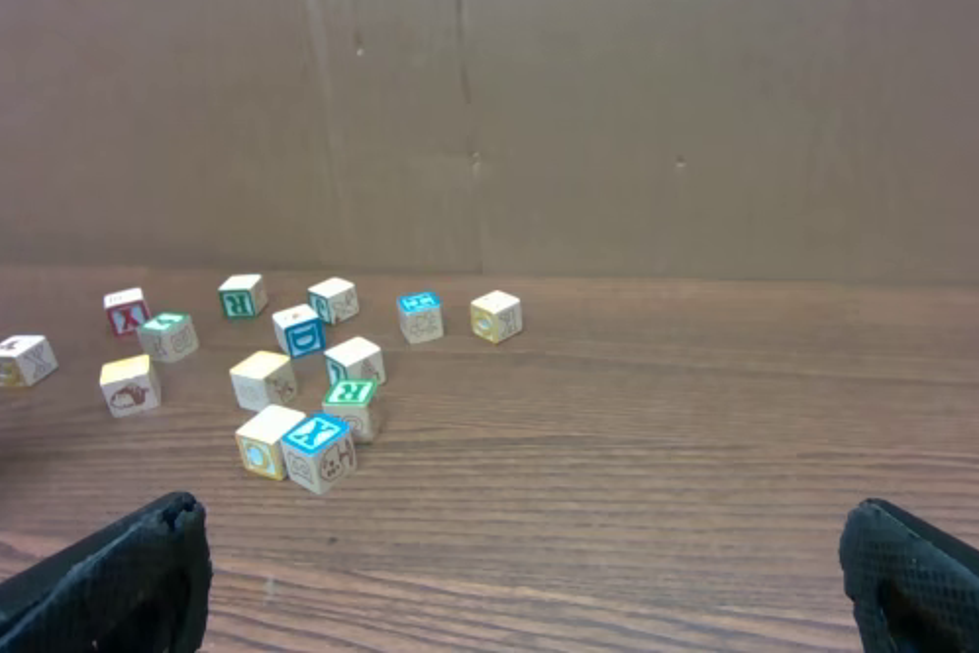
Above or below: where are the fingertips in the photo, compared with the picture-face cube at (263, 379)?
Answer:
below
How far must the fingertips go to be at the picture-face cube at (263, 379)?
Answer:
38.8 centimetres
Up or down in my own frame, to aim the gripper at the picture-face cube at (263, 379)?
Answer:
down
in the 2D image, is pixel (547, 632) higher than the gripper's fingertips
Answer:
no
